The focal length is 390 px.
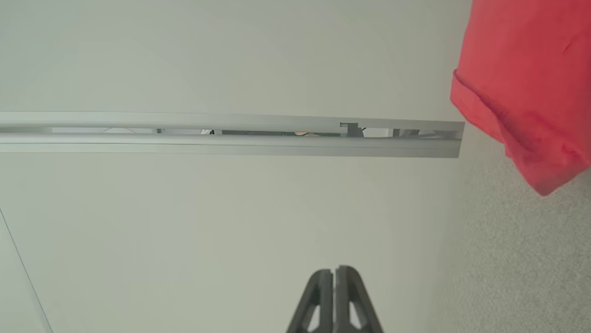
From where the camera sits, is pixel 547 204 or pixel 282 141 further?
pixel 282 141

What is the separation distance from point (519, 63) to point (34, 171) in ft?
3.036

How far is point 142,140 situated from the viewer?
824 mm

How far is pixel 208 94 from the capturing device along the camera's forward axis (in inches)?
31.54

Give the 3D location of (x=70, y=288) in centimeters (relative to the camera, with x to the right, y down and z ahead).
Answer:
(-53.6, 28.9, 93.4)

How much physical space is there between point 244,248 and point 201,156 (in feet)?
0.718

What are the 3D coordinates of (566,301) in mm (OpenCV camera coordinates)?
(163, 79, 212)

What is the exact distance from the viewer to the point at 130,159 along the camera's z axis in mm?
840

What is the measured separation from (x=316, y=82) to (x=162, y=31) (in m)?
0.286

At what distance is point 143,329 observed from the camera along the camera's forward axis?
95.4 centimetres

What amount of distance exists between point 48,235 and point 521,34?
98.4cm

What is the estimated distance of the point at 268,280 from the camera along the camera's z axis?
89.5cm

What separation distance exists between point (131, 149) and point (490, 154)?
69.7 centimetres

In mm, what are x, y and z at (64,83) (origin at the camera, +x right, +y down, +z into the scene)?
(-434, -151, 814)

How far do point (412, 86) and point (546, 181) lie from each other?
1.943 ft

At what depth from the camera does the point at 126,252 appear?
2.943 ft

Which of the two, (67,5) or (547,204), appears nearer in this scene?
(547,204)

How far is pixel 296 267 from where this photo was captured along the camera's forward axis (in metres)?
0.882

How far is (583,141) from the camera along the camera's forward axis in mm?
183

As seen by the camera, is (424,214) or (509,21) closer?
(509,21)

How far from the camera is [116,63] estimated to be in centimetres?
79.7
